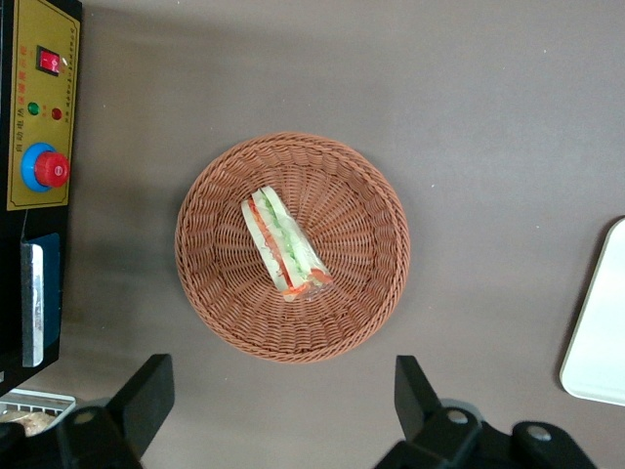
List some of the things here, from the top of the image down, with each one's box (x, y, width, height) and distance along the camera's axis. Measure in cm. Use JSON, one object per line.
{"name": "black yellow control box", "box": [0, 0, 82, 395], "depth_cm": 41.5}
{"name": "brown wicker basket", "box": [176, 133, 234, 229], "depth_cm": 50.2}
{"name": "wrapped sandwich", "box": [241, 187, 91, 115], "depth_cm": 43.1}
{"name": "white plastic tray", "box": [561, 219, 64, 186], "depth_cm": 53.2}
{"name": "white plastic basket", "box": [0, 389, 76, 39], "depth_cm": 57.8}

